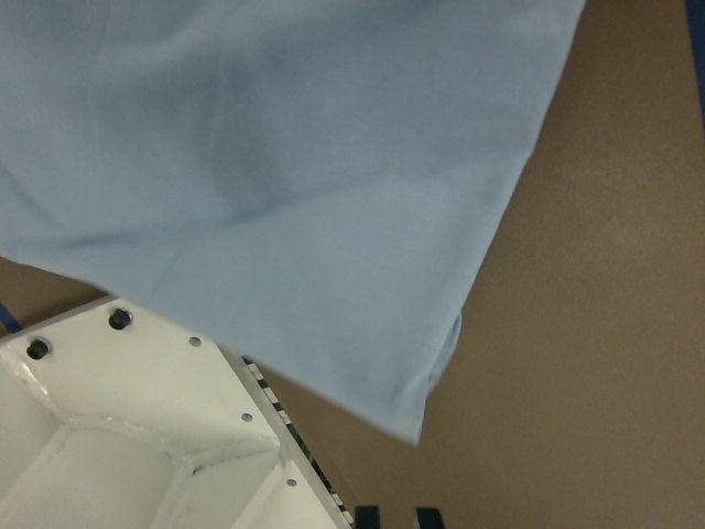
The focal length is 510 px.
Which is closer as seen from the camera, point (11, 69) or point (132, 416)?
point (11, 69)

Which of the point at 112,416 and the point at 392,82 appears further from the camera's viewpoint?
the point at 112,416

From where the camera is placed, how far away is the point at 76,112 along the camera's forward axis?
245mm

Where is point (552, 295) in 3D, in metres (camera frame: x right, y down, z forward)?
(0.100, 0.017, 0.257)

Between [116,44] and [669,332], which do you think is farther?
[669,332]

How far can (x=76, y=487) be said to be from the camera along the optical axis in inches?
13.76

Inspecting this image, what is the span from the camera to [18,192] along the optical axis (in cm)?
26.8

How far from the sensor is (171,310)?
0.934ft

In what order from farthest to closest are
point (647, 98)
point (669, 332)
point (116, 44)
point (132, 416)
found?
point (132, 416) > point (669, 332) > point (116, 44) > point (647, 98)

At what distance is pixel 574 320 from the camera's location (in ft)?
0.859

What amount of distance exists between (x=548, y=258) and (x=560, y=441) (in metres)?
0.125

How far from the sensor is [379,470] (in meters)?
0.330

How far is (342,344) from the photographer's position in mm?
282

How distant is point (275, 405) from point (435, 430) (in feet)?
0.339

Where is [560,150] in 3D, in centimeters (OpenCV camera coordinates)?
(9.0, -4.9, 22.1)

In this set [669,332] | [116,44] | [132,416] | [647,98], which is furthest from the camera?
[132,416]

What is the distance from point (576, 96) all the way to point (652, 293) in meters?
0.107

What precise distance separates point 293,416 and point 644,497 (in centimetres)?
22.4

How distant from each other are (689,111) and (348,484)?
284 millimetres

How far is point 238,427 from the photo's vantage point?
0.352m

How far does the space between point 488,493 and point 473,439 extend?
4.9 centimetres

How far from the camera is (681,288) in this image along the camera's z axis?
0.245m

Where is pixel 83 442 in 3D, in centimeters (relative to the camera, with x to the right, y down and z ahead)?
(-19.6, 13.0, 36.9)
